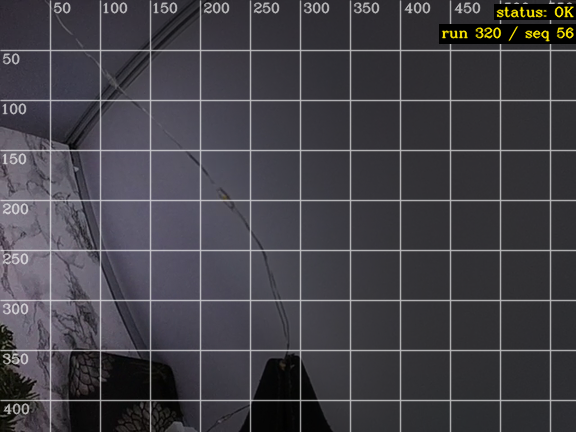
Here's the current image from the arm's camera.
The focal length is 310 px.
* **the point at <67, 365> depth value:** 33 centimeters.
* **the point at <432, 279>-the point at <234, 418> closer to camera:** The point at <432, 279>.
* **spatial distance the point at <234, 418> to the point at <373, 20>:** 67 centimeters.
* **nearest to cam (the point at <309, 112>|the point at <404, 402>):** The point at <404, 402>.
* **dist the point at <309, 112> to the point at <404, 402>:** 43 centimeters.
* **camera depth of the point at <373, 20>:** 40 centimeters.
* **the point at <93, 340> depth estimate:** 40 centimeters.
